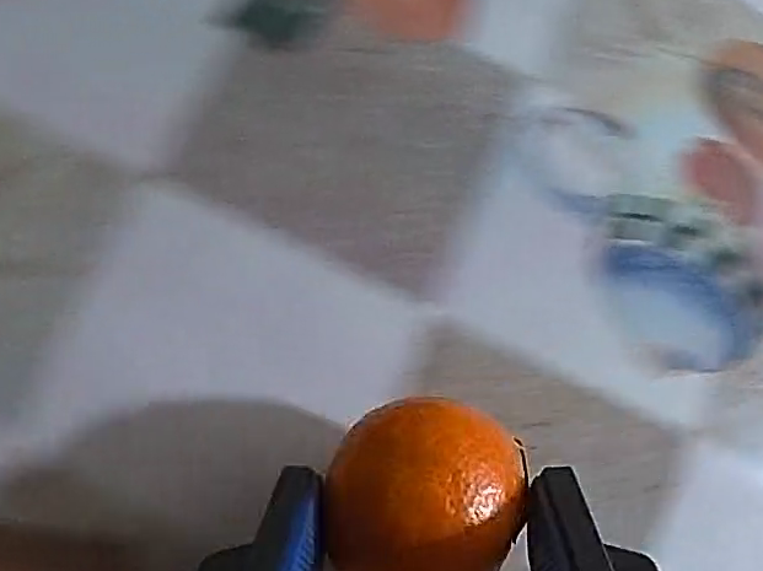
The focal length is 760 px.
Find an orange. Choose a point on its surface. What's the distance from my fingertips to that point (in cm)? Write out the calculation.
Where the fingertips would meet: at (415, 485), depth ≈ 13.1 cm
Orange: at (428, 479), depth ≈ 11.1 cm
Ahead = object depth − fingertip depth = 11.1 − 13.1 = -2.0 cm
Right of the fingertips ≈ 0.2 cm
Down from the fingertips ≈ -0.6 cm
Straight-line distance = √(ahead² + right² + down²) = √((-2.0)² + 0.2² + (-0.6)²) = 2.1 cm
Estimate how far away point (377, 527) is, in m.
0.111
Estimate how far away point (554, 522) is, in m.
0.105
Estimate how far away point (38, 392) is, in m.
0.141
